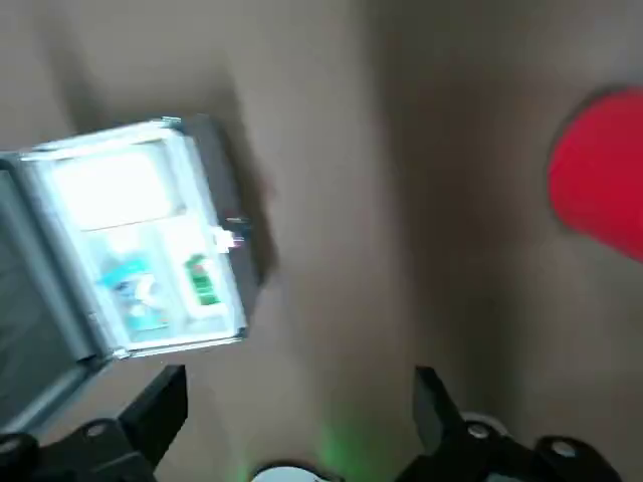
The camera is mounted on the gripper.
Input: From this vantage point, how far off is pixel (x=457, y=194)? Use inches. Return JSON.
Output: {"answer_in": 20.0}
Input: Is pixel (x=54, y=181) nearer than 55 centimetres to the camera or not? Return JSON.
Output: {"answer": true}
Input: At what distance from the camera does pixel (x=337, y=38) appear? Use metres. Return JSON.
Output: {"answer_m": 0.444}
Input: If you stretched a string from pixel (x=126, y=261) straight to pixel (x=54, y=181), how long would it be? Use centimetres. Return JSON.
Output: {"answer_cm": 10.9}
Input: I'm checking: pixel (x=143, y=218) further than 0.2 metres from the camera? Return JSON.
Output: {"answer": true}
